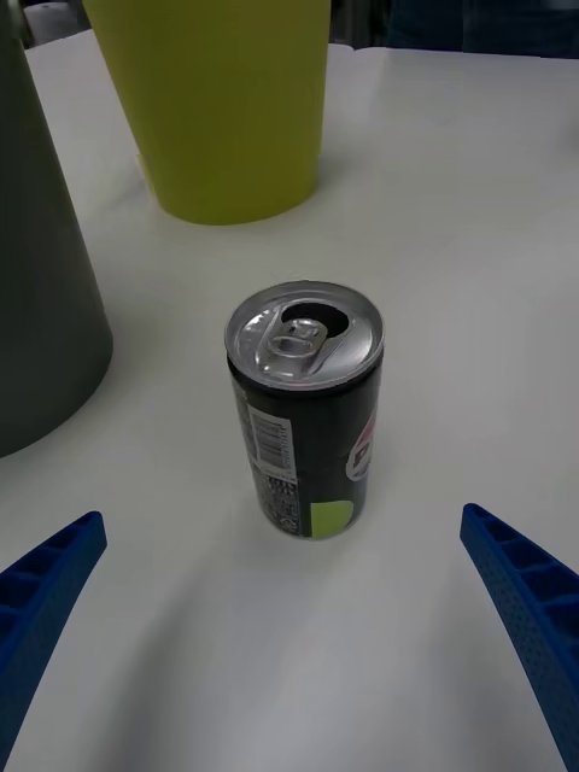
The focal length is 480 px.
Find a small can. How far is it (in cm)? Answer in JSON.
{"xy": [305, 410], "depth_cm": 14.6}
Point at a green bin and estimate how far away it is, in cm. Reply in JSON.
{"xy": [217, 110], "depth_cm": 33.4}
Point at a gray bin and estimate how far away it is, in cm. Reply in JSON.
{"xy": [36, 279], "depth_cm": 22.3}
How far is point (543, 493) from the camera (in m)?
0.221
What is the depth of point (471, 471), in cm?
23.2
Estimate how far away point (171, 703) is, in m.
0.176
